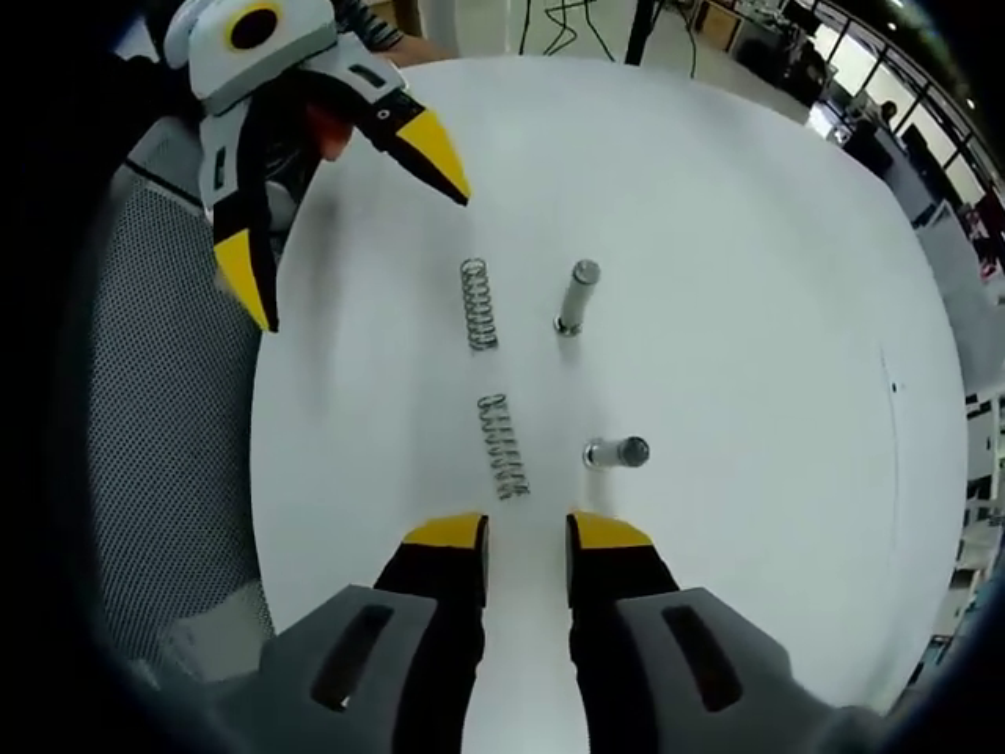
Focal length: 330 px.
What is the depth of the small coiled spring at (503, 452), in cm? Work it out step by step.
Real size ≈ 5.3 cm
Edges: (489, 396), (514, 496)
Apparent size = √((514 − 489)² + (496 − 396)²) = 103 px
Depth = focal length × real size / apparent size = 330 × 5.3 / 103 = 17.0 cm
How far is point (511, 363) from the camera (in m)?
0.180
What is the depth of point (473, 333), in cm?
18.3
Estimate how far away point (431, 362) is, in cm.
18.1
